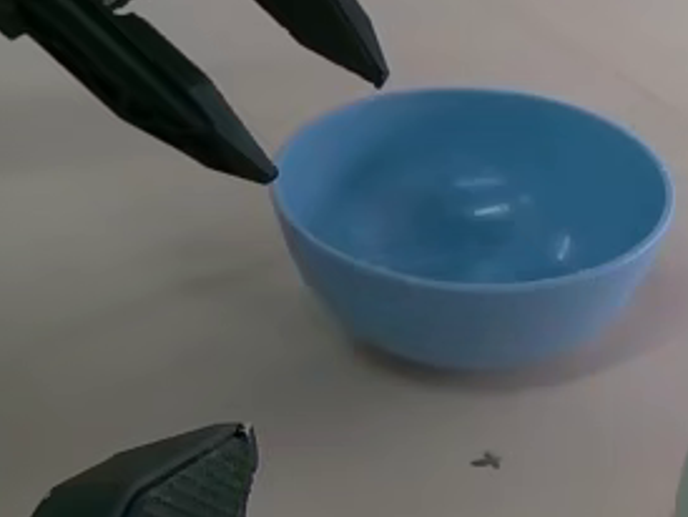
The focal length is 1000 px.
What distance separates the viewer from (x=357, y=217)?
361 mm

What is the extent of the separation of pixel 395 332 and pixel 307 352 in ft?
0.114

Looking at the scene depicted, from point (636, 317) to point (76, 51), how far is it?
0.646ft

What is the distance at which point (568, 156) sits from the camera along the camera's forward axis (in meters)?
0.354

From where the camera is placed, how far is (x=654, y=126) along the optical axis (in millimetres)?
463

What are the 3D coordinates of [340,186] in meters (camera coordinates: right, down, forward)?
(0.000, -0.025, 0.356)

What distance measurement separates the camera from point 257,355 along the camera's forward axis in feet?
1.055

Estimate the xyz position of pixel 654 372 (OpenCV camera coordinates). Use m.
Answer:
(0.101, 0.037, 0.312)

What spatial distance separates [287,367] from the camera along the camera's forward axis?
316mm

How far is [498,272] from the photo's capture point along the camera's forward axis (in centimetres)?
35.8

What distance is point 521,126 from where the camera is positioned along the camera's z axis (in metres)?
0.364

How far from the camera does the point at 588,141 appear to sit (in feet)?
1.139

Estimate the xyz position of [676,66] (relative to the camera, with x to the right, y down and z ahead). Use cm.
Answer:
(18.0, -10.5, 52.6)

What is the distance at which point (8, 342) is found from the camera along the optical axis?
0.336 m
